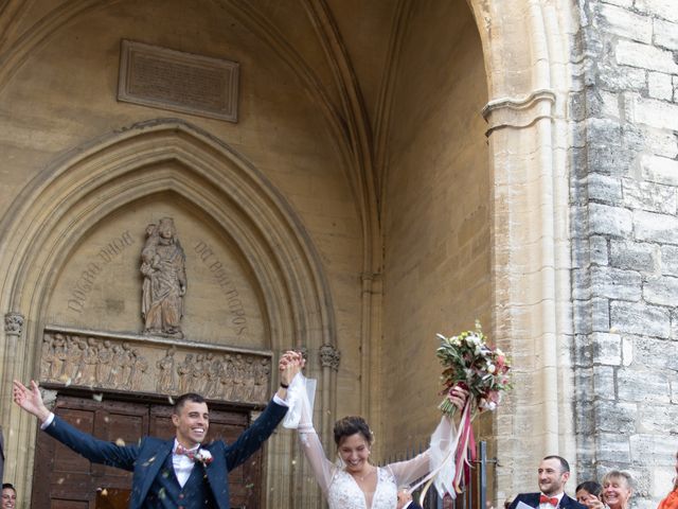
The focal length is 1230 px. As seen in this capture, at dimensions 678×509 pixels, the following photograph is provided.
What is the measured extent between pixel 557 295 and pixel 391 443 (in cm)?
453

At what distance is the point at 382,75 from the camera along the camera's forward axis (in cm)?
1434

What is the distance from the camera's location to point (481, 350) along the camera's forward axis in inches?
264

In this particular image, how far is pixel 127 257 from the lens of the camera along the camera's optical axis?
1333 cm

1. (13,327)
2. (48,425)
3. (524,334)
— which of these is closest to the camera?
(48,425)

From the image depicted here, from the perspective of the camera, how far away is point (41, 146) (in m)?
13.1

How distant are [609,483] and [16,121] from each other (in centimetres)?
811

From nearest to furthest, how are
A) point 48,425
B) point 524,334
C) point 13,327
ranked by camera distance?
point 48,425 < point 524,334 < point 13,327

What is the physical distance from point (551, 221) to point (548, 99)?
39.6 inches

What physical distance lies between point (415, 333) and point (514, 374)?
3966 mm

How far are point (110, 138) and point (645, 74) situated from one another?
5968 mm

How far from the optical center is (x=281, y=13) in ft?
47.0

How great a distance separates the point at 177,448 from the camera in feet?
17.6

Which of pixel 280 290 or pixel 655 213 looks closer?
pixel 655 213

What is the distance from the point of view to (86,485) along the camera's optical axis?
12352mm

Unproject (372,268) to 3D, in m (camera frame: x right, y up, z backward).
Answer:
(0.38, -0.16, -14.12)

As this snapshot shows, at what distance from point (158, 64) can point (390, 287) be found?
11.9 ft

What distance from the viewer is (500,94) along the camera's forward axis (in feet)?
32.2

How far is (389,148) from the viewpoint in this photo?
47.1ft

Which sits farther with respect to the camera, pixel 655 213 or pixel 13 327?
pixel 13 327

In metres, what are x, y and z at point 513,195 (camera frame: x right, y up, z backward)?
(1.35, 0.46, -9.55)

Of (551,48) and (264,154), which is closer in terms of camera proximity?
(551,48)

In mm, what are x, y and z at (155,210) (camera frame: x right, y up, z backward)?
(-2038, 487, -13688)
